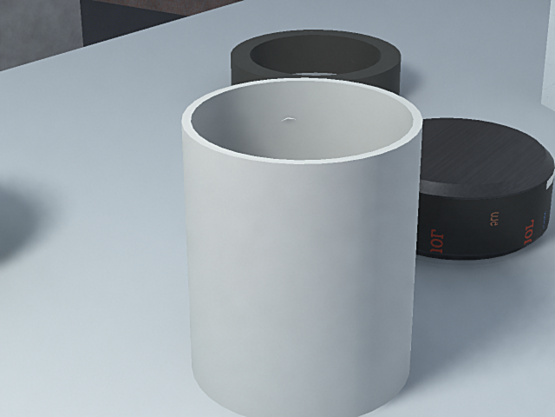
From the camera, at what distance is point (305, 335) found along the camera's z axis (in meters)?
0.374

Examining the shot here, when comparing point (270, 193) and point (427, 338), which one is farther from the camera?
point (427, 338)

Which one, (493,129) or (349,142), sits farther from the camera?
(493,129)

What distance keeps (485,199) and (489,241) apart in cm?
2.0

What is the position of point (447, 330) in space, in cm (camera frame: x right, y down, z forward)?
(6.4, 4.6, 44.3)

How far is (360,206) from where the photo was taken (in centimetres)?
35.9

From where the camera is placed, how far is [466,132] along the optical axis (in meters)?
0.532

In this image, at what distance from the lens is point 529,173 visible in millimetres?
490

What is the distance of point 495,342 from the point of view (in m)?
0.435

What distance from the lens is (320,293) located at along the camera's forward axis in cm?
36.8

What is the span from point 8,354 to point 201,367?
0.077 metres

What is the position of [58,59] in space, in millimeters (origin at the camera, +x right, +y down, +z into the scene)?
(-139, -95, 744)

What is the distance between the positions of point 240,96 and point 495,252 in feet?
0.467

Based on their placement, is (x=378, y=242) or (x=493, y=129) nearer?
(x=378, y=242)

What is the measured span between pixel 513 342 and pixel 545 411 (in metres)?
0.044

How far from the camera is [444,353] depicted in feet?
1.407

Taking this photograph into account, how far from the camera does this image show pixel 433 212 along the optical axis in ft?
1.586
